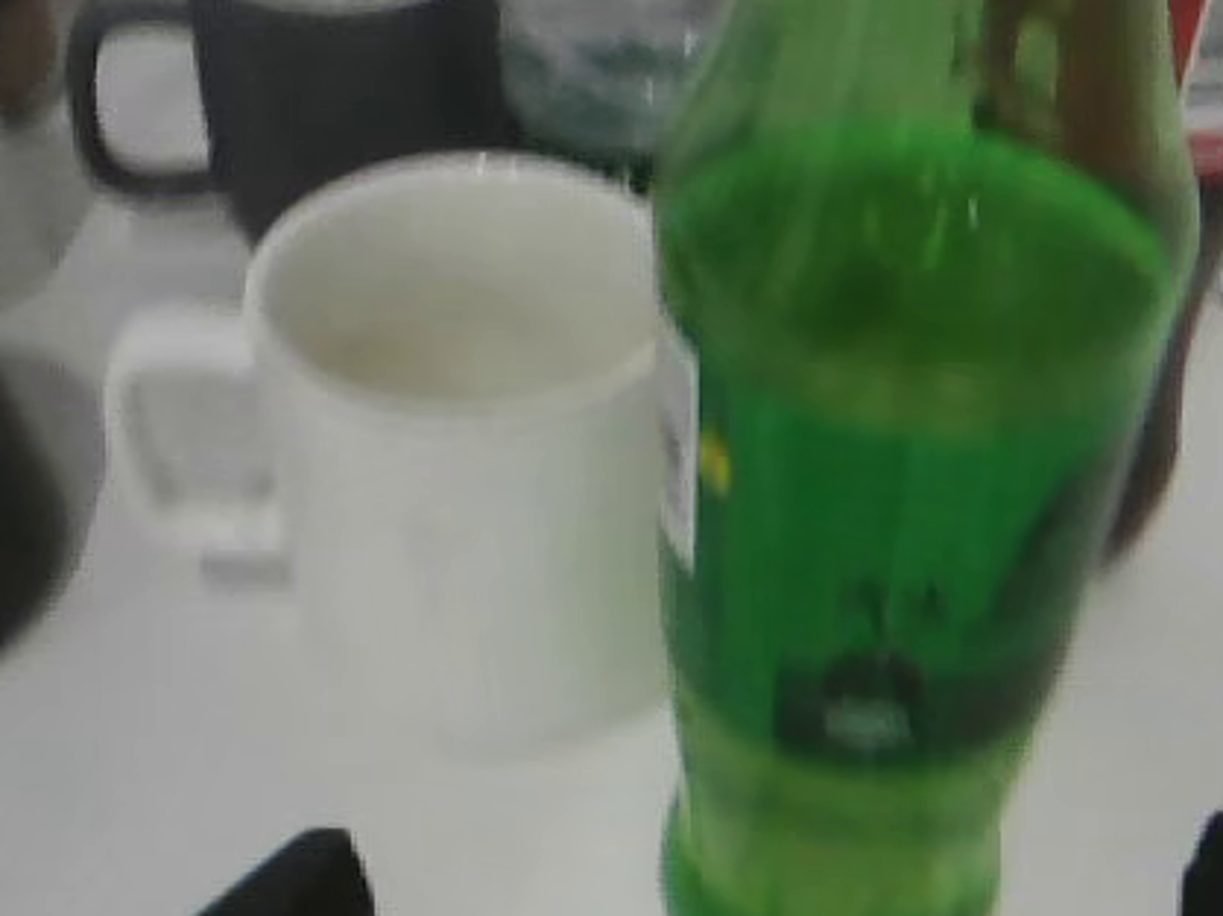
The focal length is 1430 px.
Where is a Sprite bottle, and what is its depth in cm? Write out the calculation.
Location: (887, 548)
Edge pixels: (665, 516), (1110, 516)
Span in pixels = 1110 - 665 = 445 px
Actual span: about 5.0 cm
Depth = focal length * actual span / span in pixels = 1430 * 5.0 / 445 = 16.1 cm
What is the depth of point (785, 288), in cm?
13.3
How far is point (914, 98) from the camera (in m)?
0.127
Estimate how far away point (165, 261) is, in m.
0.373
